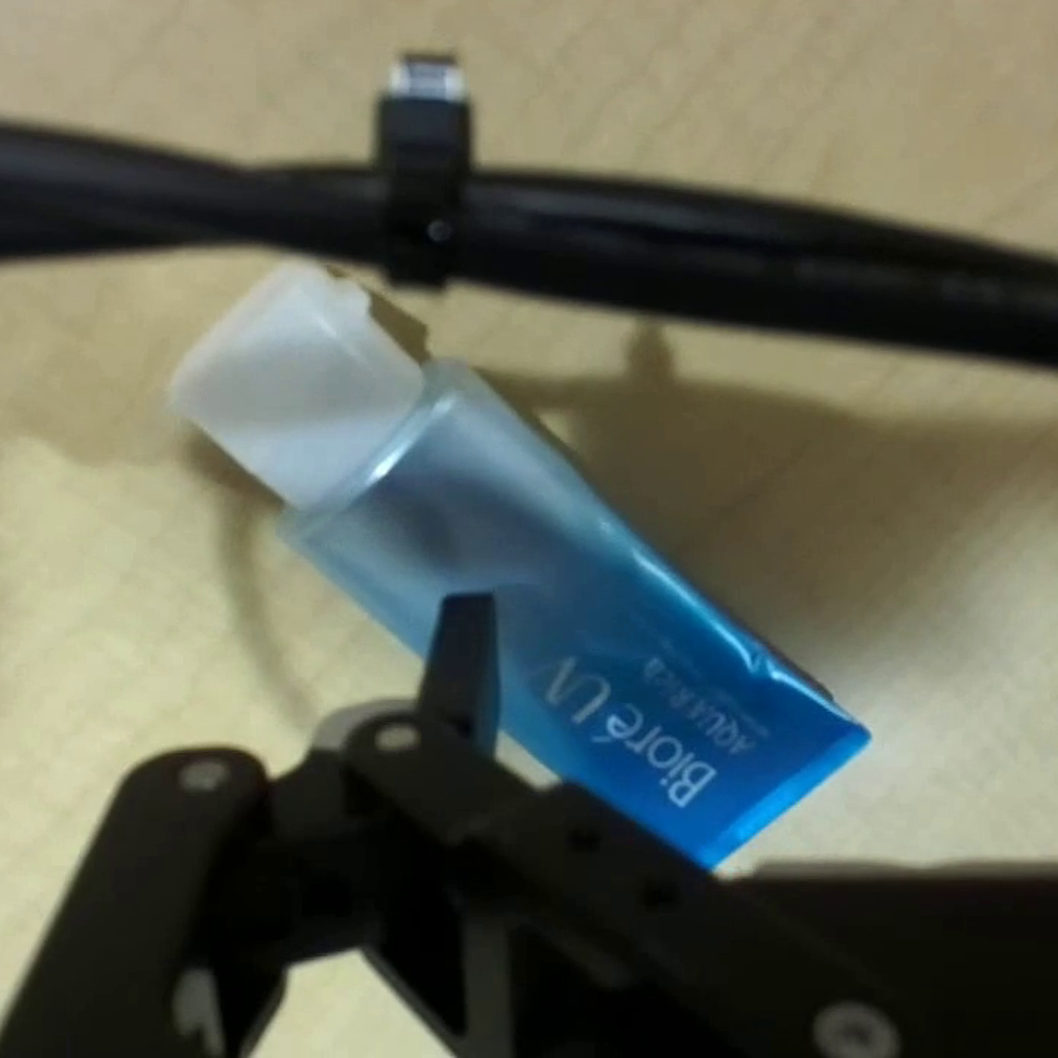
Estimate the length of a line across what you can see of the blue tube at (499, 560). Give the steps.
True size: about 13.2 cm
Endpoints: (224, 317), (784, 812)
Apparent size = sqrt((784 - 224)^2 + (812 - 317)^2) = 747 px
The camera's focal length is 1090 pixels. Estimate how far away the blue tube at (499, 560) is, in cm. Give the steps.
Distance from the camera = focal length * true size / apparent size = 1090 * 13.2 / 747 = 19.3 cm
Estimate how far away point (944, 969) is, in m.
0.086
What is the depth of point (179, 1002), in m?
0.080
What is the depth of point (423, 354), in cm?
18.8
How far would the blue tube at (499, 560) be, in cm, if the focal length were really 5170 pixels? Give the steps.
Distance from the camera = focal length * true size / apparent size = 5170 * 13.2 / 747 = 91.4 cm
